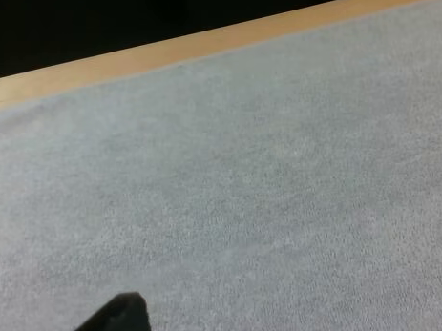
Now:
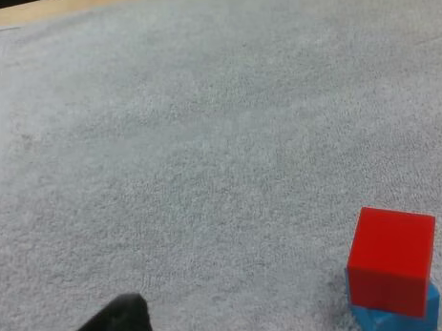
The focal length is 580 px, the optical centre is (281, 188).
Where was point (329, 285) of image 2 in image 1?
out of view
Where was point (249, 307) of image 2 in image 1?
out of view
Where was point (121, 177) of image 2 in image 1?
out of view
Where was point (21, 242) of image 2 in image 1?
out of view
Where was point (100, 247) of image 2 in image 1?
out of view
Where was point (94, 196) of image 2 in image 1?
out of view
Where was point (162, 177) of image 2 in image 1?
out of view
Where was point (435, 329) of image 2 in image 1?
out of view
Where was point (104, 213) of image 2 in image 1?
out of view
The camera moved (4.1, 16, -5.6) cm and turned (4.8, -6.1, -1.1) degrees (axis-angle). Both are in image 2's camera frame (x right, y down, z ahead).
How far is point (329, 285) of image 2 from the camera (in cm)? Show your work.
In image 1: out of view, so can't triangulate
Depth ≈ 27.6 cm
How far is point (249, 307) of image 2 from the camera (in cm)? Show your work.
In image 1: out of view, so can't triangulate
Depth ≈ 27.4 cm
